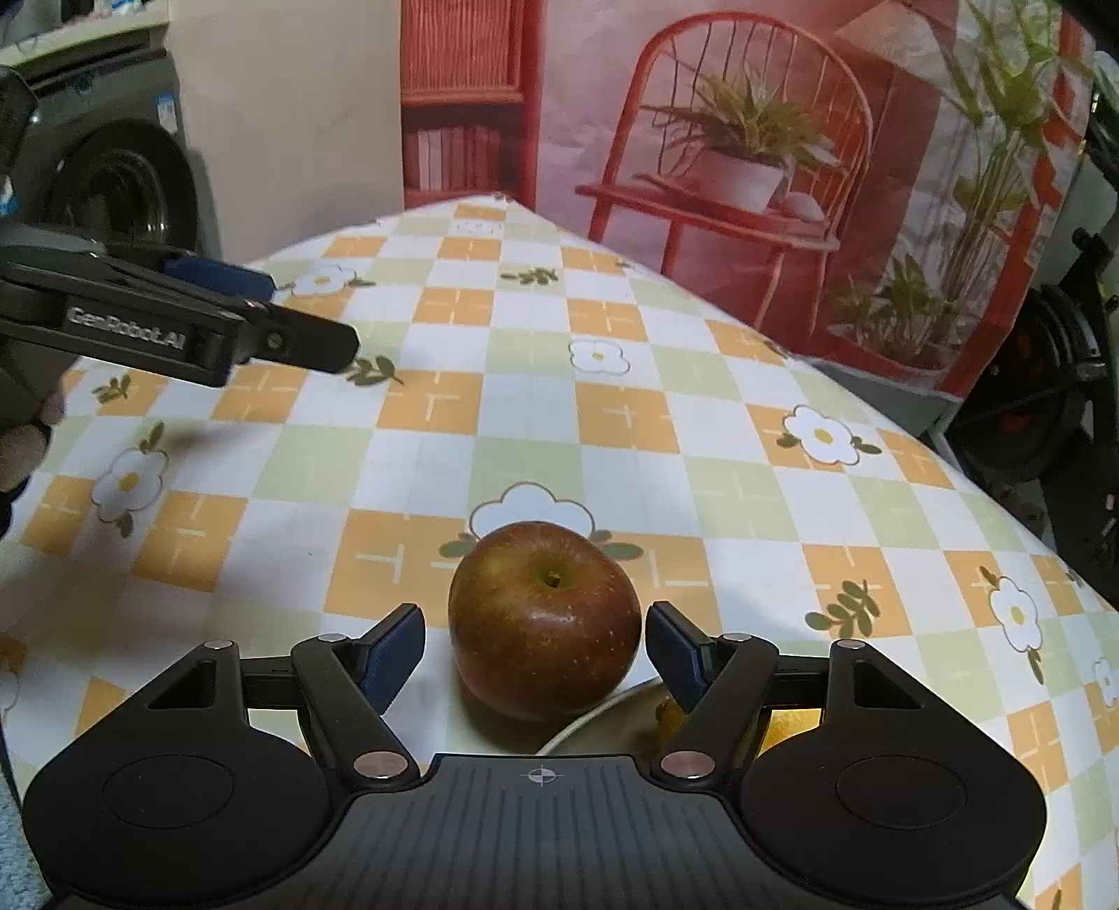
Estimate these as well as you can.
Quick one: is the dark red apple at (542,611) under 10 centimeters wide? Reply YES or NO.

YES

